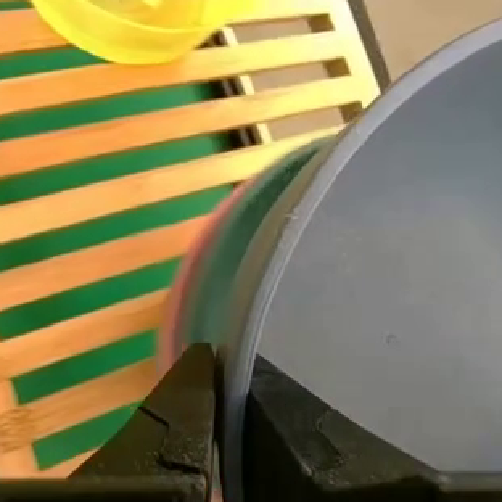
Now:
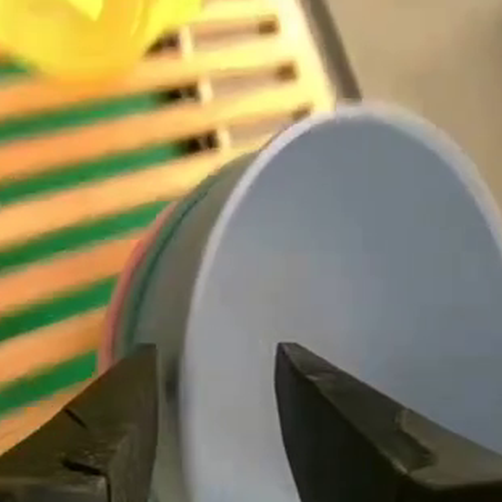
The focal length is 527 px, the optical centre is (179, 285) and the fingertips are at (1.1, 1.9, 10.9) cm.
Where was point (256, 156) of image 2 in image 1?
[342, 134]
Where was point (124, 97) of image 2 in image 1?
[176, 87]
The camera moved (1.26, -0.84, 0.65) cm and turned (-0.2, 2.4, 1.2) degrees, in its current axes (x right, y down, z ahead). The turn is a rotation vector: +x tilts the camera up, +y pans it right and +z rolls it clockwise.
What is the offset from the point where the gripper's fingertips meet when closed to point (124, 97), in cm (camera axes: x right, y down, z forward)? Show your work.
Same point in image 1: (176, 87)
Lens distortion: small
Corrected for the turn = (176, 87) rotated by (0.2, -2.4, -1.2) degrees = (150, 85)
Disparity in x = 150 - 124 = 26 px
Pixels from centre = 150 - 179 = -29 px
Depth = (focal length * move right - pixels from centre * move ahead) / disparity = (527 * 1.26 - (-29) * 0.65) / 26 = (664.02 - (-18.85)) / 26 = 682.87 / 26 = 26.3 cm
Right of the camera = (x - centre x) * depth / focal length = (124 - 179) * 26.3 / 527 = -2.7 cm
Down from the camera = (y - centre y) * depth / focal length = (97 - 285) * 26.3 / 527 = -9.4 cm
From the fingertips = (right, down, depth) - fingertips = (-2.7, -9.4, 26.3) - (1.1, 1.9, 10.9) = (-3.8, -11.3, 15.4) cm
Would closing now pinch that exact spot? no
